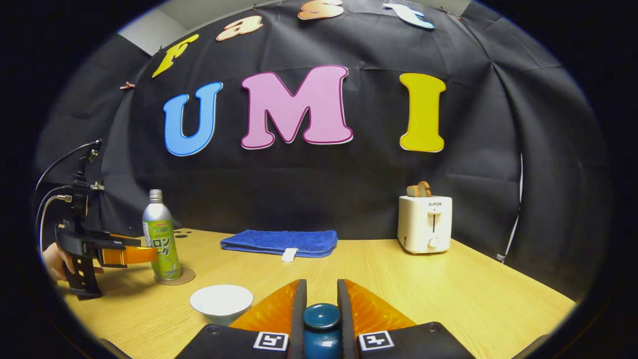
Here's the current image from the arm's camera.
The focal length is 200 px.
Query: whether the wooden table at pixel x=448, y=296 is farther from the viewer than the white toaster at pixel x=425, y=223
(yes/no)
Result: no
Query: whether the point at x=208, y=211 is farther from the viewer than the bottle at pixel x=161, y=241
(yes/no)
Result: yes
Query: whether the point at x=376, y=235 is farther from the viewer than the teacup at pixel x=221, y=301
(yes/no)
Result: yes
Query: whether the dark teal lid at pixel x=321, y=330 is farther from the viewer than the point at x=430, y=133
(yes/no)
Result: no
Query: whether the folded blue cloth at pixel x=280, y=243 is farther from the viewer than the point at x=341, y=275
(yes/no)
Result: yes
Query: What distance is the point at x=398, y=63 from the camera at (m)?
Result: 0.539 metres
